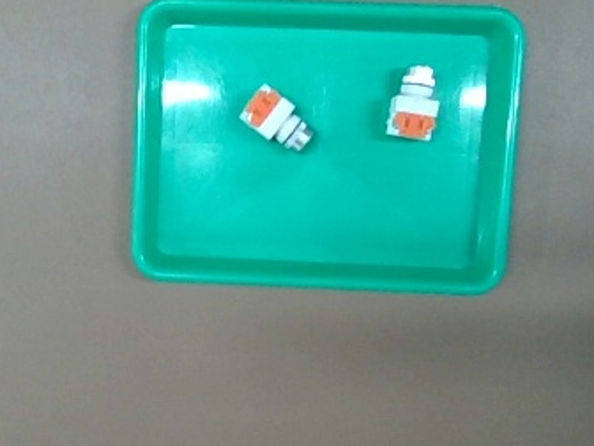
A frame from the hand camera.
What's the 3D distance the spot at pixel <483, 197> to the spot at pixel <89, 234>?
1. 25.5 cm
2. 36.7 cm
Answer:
2
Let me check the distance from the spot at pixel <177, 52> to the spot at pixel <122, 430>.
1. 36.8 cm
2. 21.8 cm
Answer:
1
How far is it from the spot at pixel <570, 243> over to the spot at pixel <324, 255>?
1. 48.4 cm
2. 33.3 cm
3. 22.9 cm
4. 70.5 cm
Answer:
3
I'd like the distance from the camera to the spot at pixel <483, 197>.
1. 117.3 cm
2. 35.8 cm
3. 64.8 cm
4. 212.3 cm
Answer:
3
